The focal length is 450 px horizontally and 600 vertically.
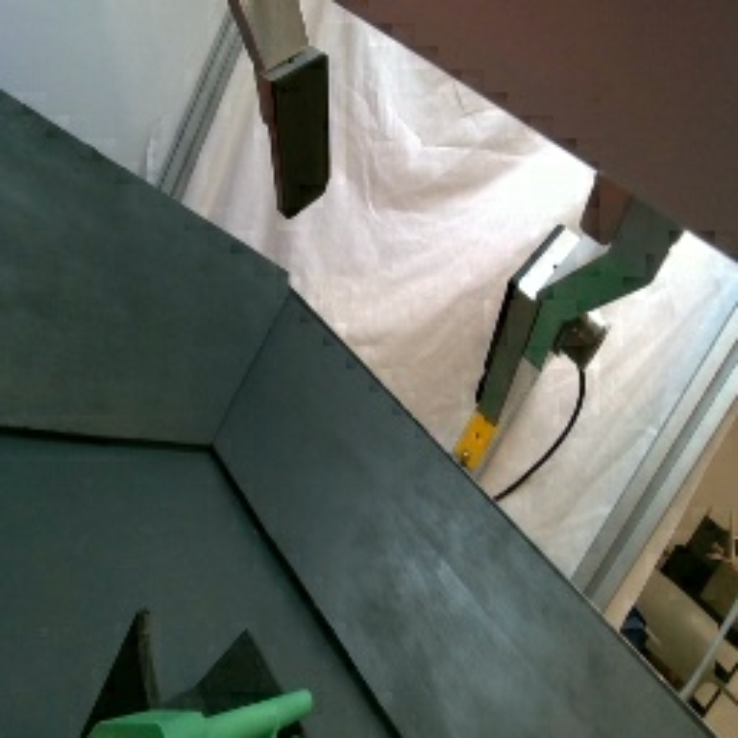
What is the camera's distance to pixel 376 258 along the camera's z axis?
0.718 metres

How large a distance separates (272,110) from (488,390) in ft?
0.281

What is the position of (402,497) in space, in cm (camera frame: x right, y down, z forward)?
(4.5, 10.2, 48.9)

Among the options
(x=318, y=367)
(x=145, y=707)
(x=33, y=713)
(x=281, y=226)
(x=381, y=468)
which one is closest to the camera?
(x=145, y=707)

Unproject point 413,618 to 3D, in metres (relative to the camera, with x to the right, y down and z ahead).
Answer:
(0.050, 0.173, 0.422)

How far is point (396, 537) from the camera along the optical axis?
1.523 ft

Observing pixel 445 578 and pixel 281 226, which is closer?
pixel 445 578

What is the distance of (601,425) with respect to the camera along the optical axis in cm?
53.2

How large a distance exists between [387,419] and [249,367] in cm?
18.5

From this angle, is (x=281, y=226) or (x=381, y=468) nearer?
(x=381, y=468)

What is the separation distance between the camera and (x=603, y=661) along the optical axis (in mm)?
410

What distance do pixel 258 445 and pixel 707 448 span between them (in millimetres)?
478

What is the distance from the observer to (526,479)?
0.567 metres

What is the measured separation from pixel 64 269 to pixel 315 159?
35.1 cm

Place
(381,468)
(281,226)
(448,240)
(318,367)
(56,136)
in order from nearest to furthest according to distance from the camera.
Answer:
1. (56,136)
2. (381,468)
3. (318,367)
4. (448,240)
5. (281,226)

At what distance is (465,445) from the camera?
56.7 centimetres

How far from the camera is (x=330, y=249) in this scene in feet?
2.460

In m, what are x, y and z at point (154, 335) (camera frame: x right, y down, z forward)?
(-0.212, -0.028, 0.463)

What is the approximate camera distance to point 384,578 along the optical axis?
0.441 metres

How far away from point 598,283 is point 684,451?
1.536 ft

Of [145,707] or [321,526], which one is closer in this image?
[145,707]

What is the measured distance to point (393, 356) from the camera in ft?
2.182

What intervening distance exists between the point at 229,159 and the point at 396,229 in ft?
1.317
